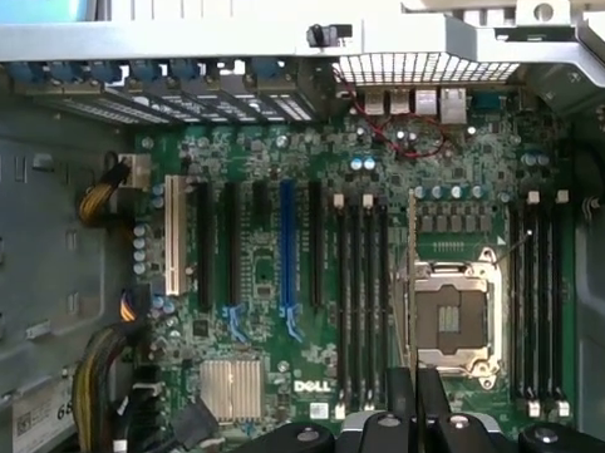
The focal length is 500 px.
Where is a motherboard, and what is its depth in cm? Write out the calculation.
Location: (311, 257)
Edge pixels: (137, 282), (572, 259)
Span in pixels = sqrt((572 - 137)^2 + (282 - 259)^2) = 436 px
Physical span ≈ 32.1 cm
Distance = focal length * physical span / span in pixels = 500 * 32.1 / 436 = 36.8 cm
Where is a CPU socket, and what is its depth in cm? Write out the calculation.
Location: (457, 295)
Edge pixels: (458, 262), (458, 374)
Span in pixels = 374 - 262 = 112 px
Physical span ≈ 8.1 cm
Distance = focal length * physical span / span in pixels = 500 * 8.1 / 112 = 36.2 cm
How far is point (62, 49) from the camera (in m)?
0.21
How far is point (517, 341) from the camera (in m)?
0.36
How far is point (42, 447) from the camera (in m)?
0.28
